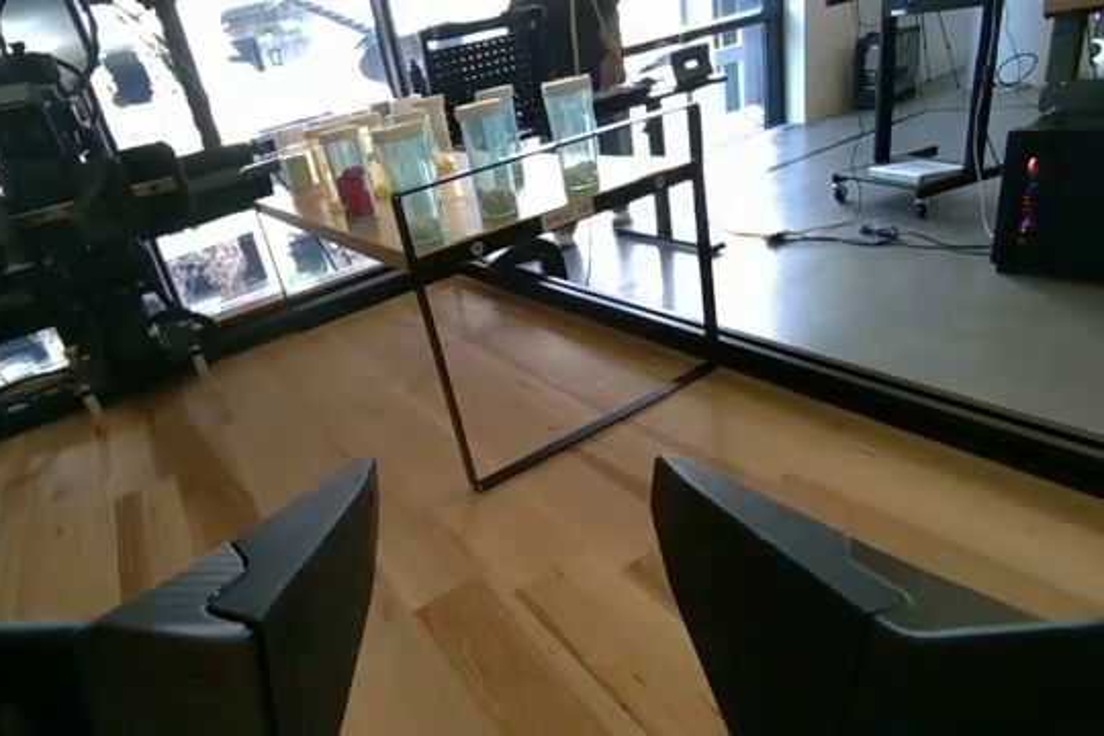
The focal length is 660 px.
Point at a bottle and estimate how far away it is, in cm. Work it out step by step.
Position in the image: (479, 115)
Opposite edges: (476, 102), (505, 217)
Size in the image = sqrt((505 - 476)**2 + (217 - 102)**2) = 119 px
Physical size ~ 6.9 cm
Depth = focal length * physical size / size in the image = 660 * 6.9 / 119 = 38.3 cm
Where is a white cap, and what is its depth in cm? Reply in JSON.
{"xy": [565, 84], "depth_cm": 37.5}
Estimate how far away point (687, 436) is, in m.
0.400
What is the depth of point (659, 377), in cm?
47.1
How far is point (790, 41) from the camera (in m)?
4.338
